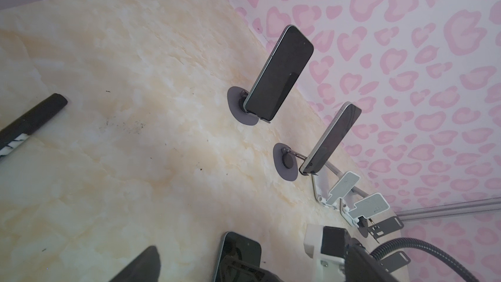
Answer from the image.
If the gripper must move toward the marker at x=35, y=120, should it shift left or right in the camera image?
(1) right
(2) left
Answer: 2
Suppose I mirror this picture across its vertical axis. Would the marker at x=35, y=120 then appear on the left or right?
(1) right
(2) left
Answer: 1
